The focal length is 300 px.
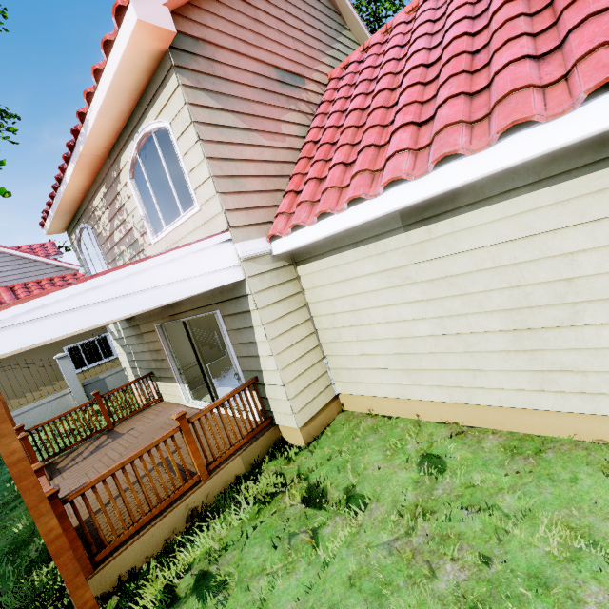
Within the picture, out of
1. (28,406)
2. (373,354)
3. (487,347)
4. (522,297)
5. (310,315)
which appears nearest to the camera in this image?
(522,297)

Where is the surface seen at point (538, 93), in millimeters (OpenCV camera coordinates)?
(1951, -1760, 2543)

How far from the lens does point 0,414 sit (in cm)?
260

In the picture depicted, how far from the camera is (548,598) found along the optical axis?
7.15ft

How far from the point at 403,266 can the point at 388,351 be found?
133 cm

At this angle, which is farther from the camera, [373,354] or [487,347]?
[373,354]

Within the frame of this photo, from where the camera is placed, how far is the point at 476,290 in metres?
3.57

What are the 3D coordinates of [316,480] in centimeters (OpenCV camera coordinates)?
(16, 229, 397)

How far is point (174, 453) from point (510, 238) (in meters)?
5.90

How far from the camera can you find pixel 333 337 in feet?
17.2

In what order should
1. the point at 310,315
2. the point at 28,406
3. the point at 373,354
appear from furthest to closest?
the point at 28,406 > the point at 310,315 > the point at 373,354

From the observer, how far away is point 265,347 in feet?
15.5

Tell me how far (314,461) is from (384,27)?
25.8ft

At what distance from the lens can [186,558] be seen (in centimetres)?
343

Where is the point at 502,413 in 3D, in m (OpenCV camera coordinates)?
(2.50, 1.37, 3.83)

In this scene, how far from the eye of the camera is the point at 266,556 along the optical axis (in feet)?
10.5

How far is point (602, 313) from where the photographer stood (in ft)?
9.60

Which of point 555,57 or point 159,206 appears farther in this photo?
point 159,206

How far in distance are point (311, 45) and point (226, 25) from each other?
2.39 meters

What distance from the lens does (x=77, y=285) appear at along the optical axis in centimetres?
304

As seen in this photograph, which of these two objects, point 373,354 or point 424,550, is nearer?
point 424,550

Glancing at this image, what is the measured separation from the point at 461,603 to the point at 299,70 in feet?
26.2

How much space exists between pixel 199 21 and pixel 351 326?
5105 millimetres
